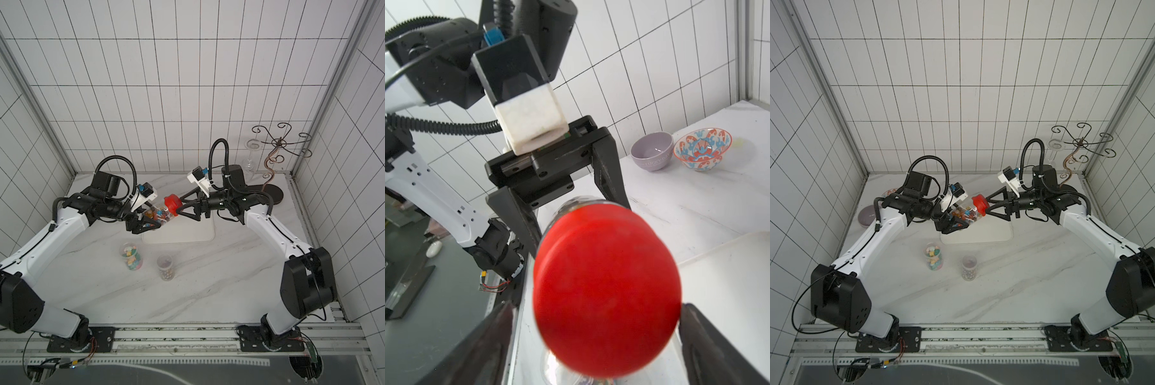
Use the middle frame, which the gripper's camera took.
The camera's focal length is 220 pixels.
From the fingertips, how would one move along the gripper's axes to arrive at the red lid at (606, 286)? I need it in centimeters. right by 0.4, up by 2.1 and back by 0.4
